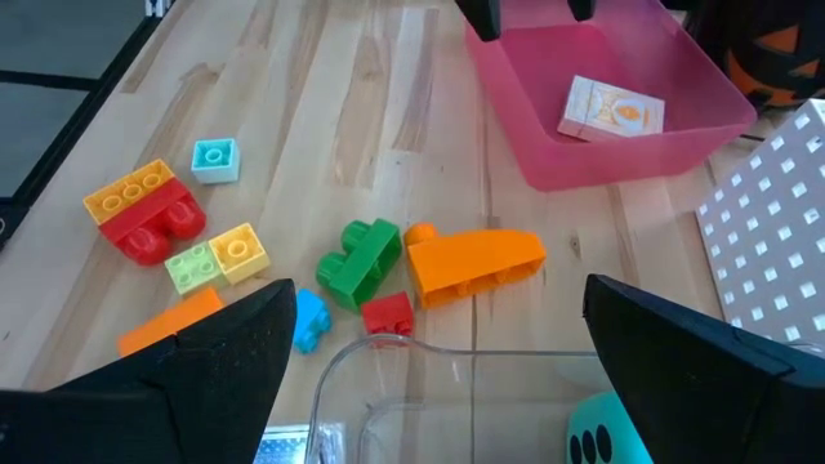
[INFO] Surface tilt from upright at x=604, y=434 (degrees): 8
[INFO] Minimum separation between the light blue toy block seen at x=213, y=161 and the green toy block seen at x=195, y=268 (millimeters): 68
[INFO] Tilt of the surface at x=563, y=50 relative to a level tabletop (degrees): 0
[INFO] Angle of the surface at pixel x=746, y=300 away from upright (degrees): 1
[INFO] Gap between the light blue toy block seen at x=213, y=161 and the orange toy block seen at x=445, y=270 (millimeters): 156
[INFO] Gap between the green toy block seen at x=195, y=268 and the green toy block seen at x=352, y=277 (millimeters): 66
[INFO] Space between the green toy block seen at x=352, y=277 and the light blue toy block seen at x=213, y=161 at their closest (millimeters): 115
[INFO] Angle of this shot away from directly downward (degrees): 32
